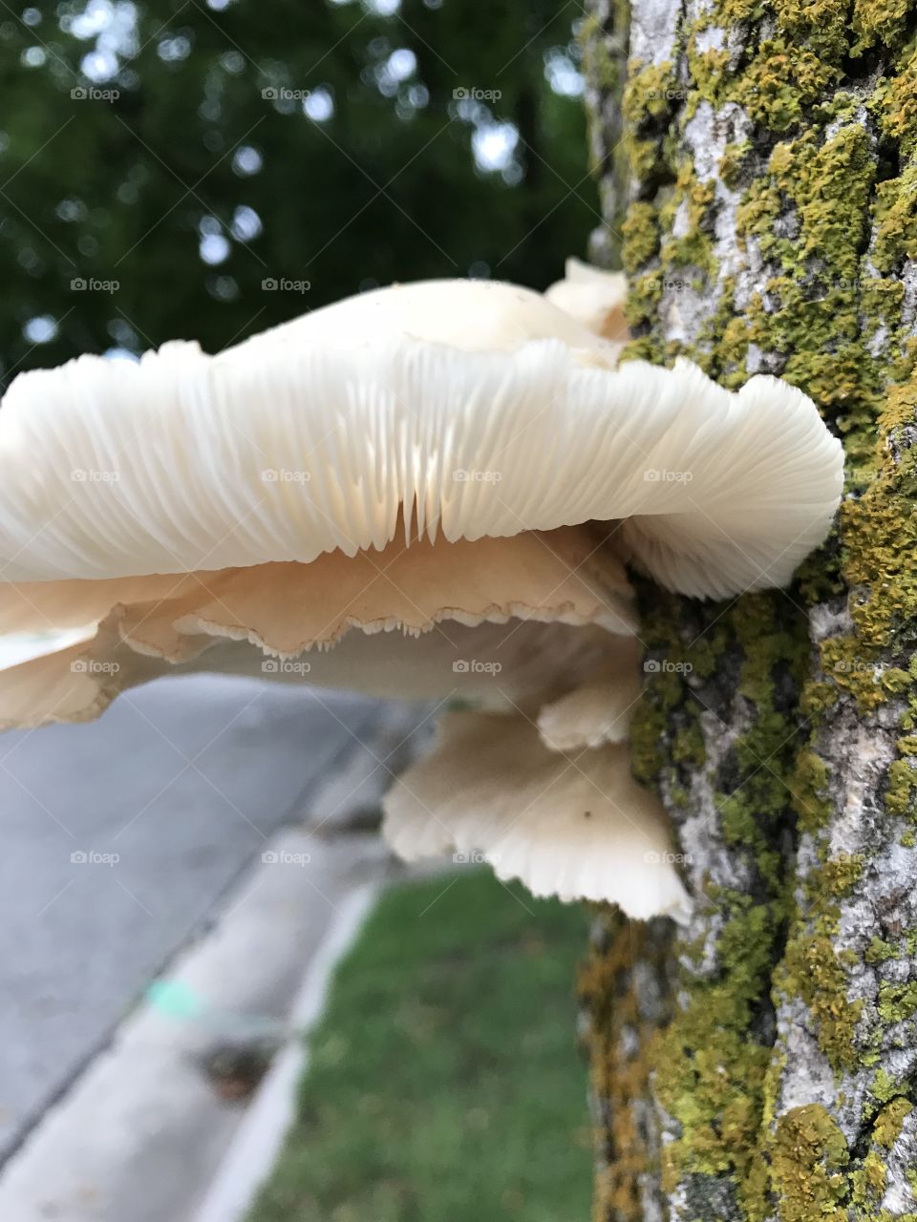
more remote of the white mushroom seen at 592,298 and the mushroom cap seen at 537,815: white mushroom
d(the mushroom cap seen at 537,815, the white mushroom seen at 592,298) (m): 0.14
